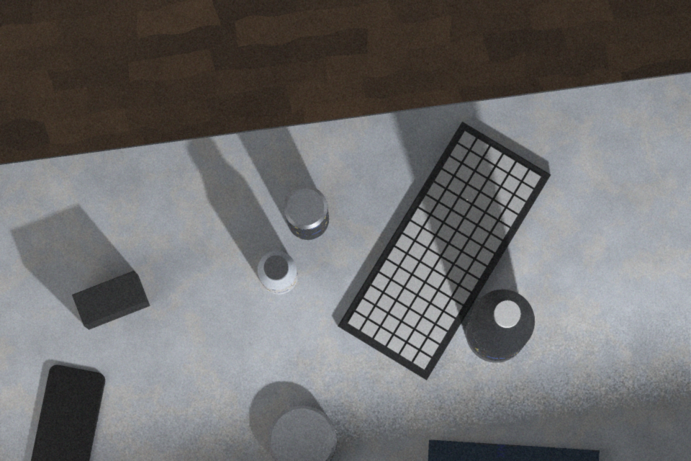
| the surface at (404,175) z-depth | 3.52 m |
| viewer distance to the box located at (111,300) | 3.45 m |
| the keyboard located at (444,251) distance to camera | 3.50 m |
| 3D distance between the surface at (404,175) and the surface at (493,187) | 0.11 m |
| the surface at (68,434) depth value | 3.49 m |
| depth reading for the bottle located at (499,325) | 3.23 m |
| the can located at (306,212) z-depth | 3.39 m |
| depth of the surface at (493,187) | 3.50 m |
